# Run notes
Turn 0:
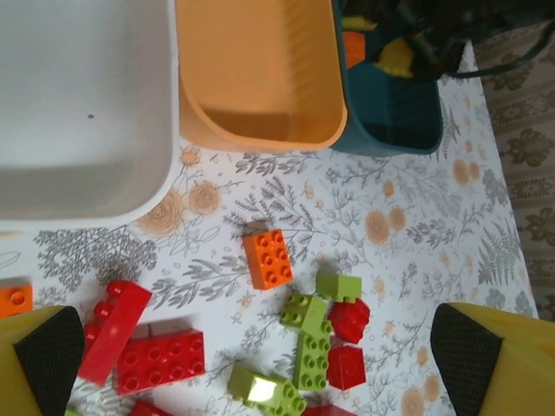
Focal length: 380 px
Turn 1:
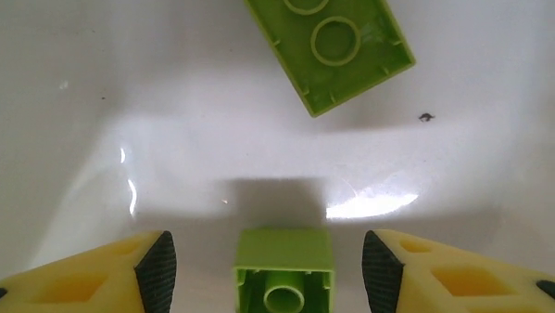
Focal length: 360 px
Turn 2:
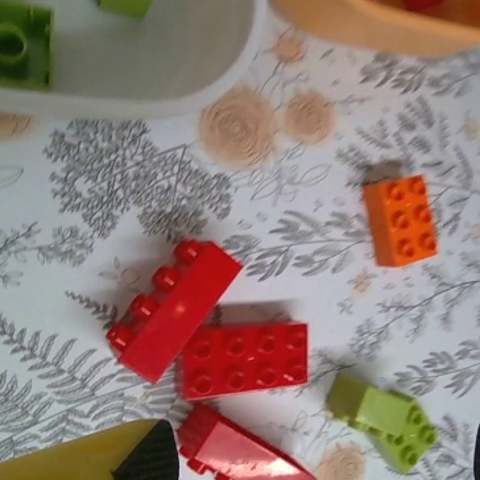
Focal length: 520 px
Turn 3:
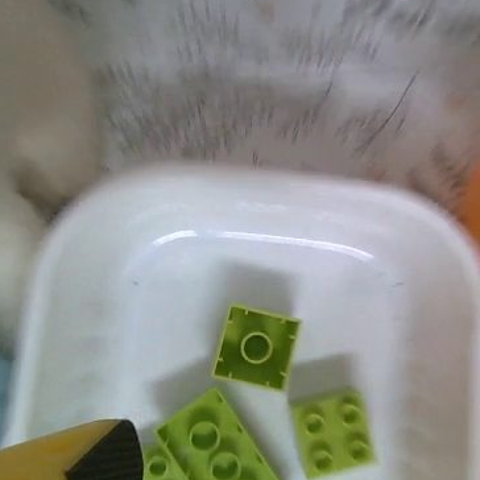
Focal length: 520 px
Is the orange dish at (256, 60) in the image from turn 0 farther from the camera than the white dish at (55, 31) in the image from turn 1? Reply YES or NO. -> YES
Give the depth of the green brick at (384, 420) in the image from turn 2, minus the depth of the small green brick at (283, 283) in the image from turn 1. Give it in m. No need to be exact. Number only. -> 0.16
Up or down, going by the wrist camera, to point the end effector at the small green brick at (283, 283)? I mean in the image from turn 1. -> down
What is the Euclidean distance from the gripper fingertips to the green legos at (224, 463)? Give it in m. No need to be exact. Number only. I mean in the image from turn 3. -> 0.14
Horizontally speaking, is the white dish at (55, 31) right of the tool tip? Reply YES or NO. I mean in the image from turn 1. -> NO
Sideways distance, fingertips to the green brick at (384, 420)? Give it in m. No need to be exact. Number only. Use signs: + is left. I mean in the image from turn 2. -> -0.03
